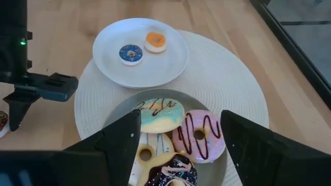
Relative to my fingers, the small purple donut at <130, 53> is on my left.
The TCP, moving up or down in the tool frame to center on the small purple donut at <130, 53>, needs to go 11 mm up.
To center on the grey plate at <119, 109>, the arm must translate left.
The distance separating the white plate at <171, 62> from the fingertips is 261 mm.
